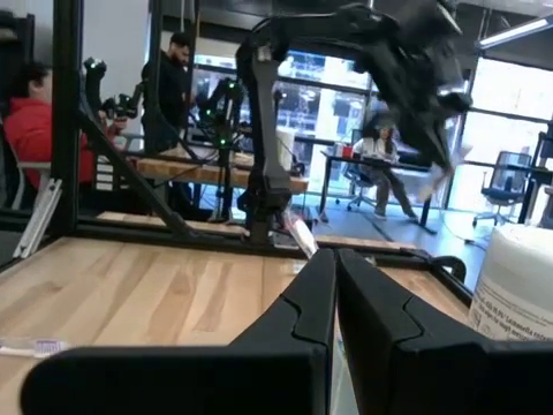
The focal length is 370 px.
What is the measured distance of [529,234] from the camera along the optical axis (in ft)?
0.784

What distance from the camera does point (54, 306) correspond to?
49.2 centimetres

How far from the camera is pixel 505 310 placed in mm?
215

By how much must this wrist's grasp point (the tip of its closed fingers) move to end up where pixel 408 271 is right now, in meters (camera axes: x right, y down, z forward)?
(0.250, 0.113, 0.640)

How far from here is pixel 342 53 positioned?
0.588 meters

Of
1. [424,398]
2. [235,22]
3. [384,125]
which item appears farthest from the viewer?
[235,22]

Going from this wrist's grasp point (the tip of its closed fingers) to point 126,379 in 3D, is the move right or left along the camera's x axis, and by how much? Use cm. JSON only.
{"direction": "left", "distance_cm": 3.3}

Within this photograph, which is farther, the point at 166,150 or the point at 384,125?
the point at 166,150

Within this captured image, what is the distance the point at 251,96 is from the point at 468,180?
193.12 inches

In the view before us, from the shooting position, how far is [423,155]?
0.503m

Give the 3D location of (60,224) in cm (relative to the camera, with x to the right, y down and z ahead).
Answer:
(-39.4, 3.0, 71.7)

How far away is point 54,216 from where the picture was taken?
71.0cm

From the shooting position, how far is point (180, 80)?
283.6 cm

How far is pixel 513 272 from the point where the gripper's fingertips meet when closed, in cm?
16.1

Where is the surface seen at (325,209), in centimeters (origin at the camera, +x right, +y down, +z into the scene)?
(61.5, 1.9, 463.7)

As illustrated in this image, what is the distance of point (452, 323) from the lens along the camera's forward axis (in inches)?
2.48

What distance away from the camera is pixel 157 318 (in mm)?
489

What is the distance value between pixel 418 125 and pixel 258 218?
36.4 cm

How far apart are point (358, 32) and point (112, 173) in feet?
5.050

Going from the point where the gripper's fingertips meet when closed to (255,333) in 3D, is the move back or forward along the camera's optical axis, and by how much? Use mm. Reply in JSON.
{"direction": "back", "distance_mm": 46}

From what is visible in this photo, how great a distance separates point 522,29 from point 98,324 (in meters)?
5.471

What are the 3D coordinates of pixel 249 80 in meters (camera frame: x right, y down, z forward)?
(-0.050, -0.243, 0.719)

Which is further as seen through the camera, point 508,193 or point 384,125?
point 508,193

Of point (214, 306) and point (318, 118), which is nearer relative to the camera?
point (214, 306)

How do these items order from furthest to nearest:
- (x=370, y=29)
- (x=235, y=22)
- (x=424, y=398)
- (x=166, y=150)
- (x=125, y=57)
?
1. (x=235, y=22)
2. (x=125, y=57)
3. (x=166, y=150)
4. (x=370, y=29)
5. (x=424, y=398)

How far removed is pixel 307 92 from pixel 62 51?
4214 millimetres

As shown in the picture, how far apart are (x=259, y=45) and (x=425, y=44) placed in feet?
1.068
